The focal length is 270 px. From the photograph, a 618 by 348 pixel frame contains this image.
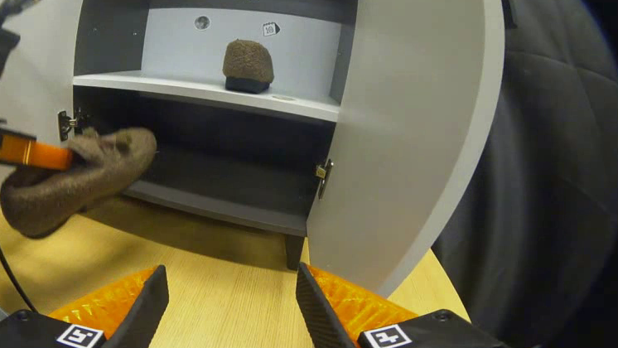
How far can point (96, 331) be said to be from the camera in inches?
2.11

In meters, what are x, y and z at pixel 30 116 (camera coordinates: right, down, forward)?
(-0.416, -0.099, 0.223)

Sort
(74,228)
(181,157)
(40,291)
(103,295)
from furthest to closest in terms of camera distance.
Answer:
(181,157), (74,228), (40,291), (103,295)

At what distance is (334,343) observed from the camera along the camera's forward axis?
0.085 meters

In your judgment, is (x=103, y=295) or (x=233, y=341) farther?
(x=233, y=341)

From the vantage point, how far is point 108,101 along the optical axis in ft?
1.418

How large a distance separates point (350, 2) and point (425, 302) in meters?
0.712

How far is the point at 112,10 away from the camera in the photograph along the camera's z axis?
1.079 feet

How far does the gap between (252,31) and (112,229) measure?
1.958 ft

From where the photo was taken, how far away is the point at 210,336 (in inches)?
11.53

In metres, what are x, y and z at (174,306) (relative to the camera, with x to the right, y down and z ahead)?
(-0.187, 0.238, 0.319)

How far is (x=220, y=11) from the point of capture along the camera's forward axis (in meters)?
0.501

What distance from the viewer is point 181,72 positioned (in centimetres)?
56.0

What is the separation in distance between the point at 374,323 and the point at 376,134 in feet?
0.574

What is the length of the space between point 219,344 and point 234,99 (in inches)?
15.60

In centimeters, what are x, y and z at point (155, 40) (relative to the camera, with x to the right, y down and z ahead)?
(-36.8, -39.5, 51.0)

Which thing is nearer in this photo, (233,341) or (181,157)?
(233,341)

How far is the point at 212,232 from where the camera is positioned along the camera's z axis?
51.5cm

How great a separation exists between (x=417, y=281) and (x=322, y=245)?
362mm

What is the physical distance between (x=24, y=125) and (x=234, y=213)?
0.391 metres

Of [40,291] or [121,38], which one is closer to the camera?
[40,291]

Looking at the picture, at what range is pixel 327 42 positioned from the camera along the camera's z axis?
1.845 ft

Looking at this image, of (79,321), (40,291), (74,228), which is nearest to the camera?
(79,321)
